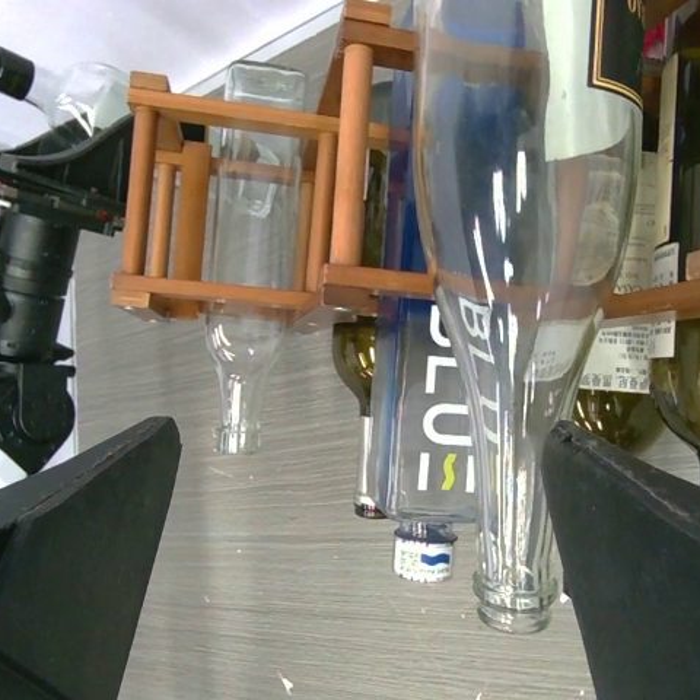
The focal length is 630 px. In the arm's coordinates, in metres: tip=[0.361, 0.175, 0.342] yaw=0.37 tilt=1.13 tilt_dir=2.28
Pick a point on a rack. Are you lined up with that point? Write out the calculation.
Rack: at (340, 277)
Going straight down, the gripper lands at: (516, 440)
Error right in the picture ~ -0.065 m
Error up in the picture ~ 0.067 m
Picture right, in the arm's axes = (cos(yaw), sin(yaw)) = (cos(0.37), sin(0.37)) = (0.932, 0.362)
Picture up, in the arm's axes = (-sin(yaw), cos(yaw)) = (-0.362, 0.932)
Move = error right * picture right + error up * picture up = -0.065 * (0.932, 0.362) + 0.067 * (-0.362, 0.932) = (-0.085, 0.039) m
New position = tip + move = (0.361, 0.175) + (-0.085, 0.039) = (0.276, 0.214) m
Length of the move = sqrt((-0.085)**2 + 0.039**2) = 0.094 m
Lined up (within 0.02 m)? 0.094 >= 0.02, so no
